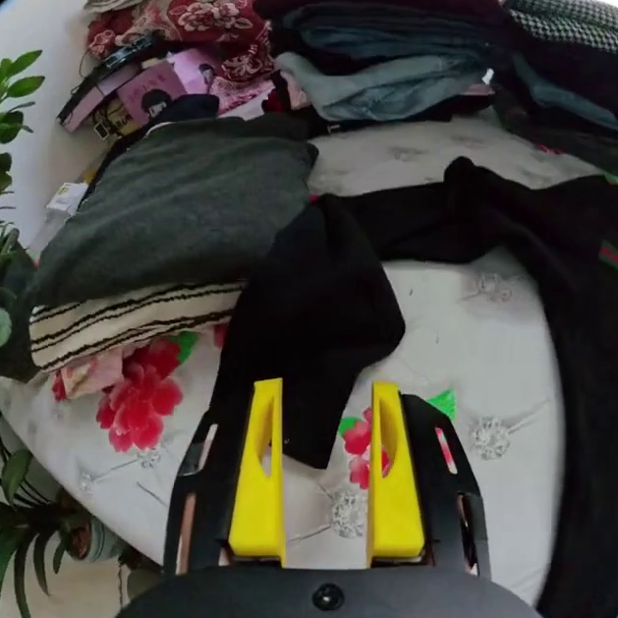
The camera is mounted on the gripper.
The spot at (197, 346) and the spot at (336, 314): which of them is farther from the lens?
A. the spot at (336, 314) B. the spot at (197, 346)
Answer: B
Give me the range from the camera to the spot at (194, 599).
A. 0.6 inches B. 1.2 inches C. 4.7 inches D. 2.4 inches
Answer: B
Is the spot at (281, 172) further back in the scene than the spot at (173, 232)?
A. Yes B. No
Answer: A
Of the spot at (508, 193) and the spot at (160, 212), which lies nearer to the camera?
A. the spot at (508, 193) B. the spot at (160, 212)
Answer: B
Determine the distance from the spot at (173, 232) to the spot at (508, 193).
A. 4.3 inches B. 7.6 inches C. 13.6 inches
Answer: C
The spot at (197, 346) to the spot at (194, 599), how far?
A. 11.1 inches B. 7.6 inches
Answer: A
